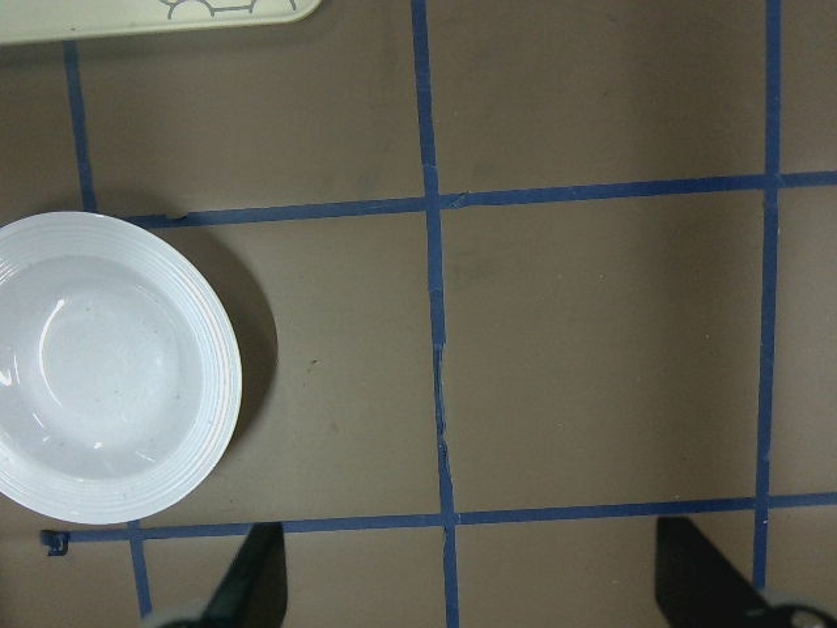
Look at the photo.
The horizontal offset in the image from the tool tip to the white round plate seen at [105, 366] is 247 mm to the left.
